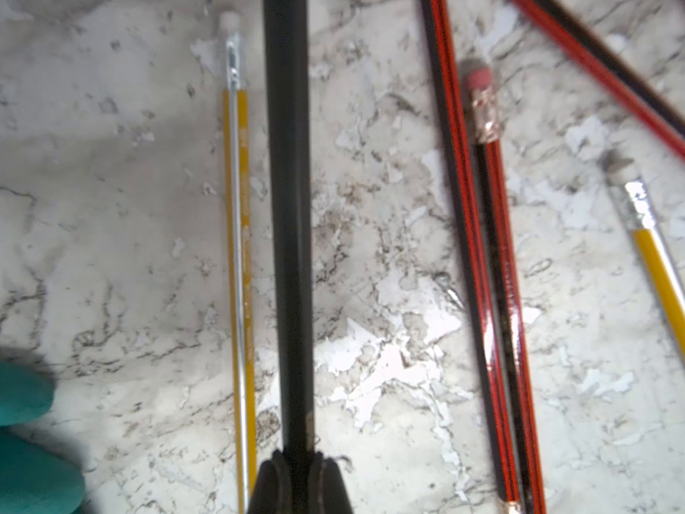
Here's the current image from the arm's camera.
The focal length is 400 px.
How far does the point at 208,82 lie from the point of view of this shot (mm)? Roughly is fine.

114

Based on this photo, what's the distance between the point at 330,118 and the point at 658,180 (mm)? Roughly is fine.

102

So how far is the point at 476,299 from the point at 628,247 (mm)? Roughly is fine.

51

